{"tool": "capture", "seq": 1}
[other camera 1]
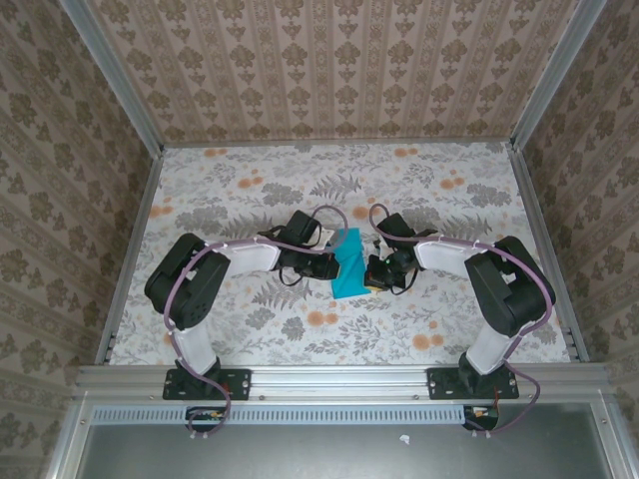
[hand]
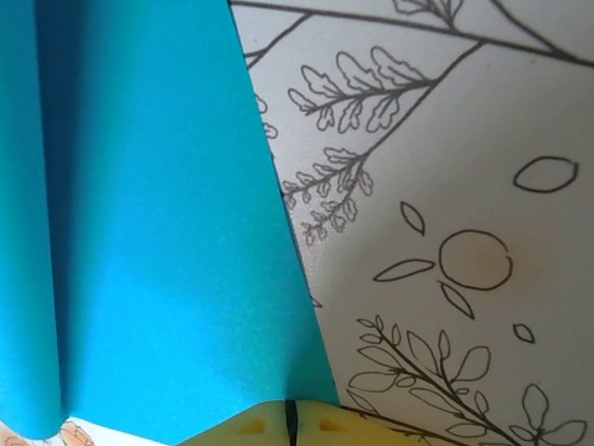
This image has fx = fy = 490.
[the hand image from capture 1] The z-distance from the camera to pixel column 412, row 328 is 3 inches.
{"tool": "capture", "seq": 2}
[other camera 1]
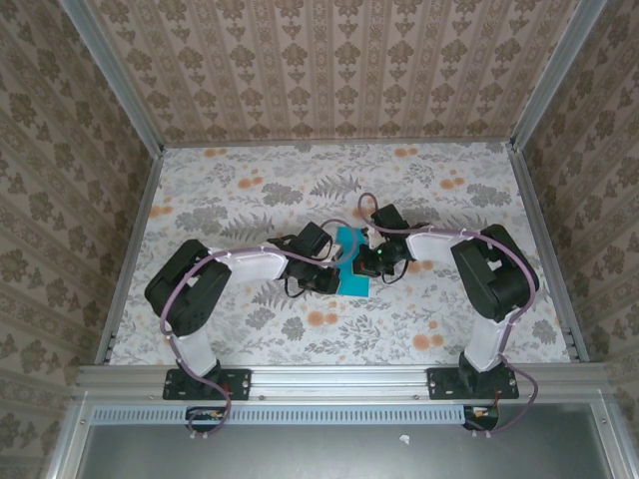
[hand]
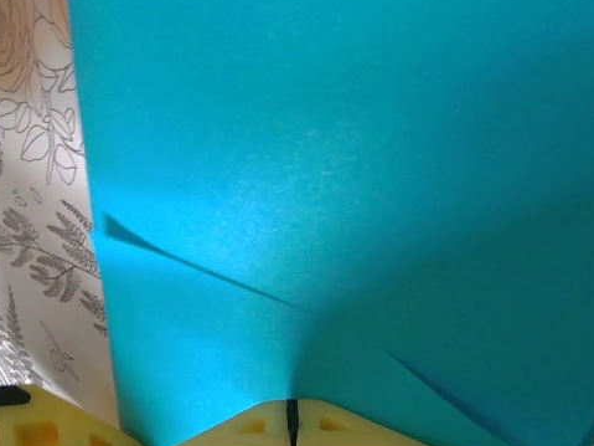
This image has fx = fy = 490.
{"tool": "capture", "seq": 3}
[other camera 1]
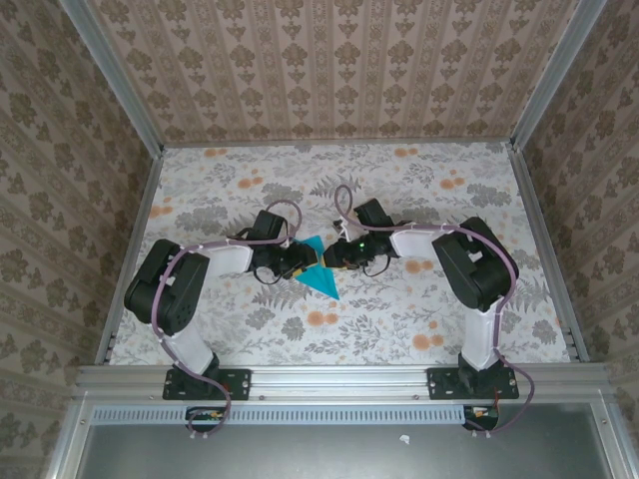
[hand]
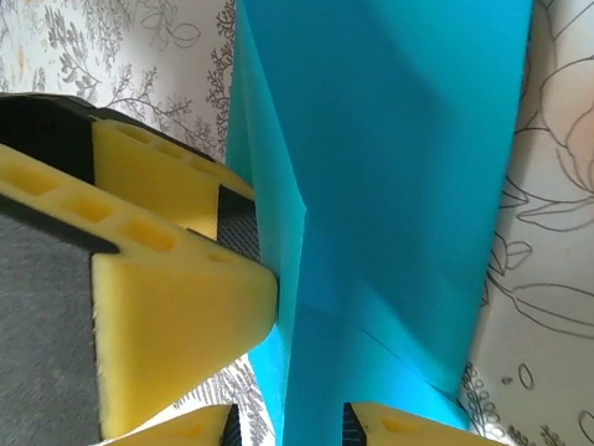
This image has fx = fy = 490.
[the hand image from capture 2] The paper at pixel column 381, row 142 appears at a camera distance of 3 inches.
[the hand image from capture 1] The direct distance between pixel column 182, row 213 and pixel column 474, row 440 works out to 2 inches.
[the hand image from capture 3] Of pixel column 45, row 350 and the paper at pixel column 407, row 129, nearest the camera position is pixel column 45, row 350.
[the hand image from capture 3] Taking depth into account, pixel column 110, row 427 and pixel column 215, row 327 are 1 inch apart.
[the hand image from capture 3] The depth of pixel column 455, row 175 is 4 inches.
